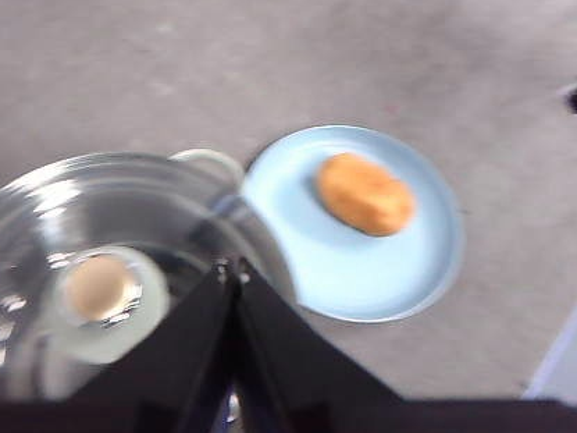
Estimate the camera's range to the lid. Answer in inches.
Answer: Approximately 16.9 in.
Estimate the camera's range to the potato. Answer in inches.
Answer: Approximately 22.3 in.
What is the longest dimension of the potato, in inches?
Answer: Approximately 3.8 in.
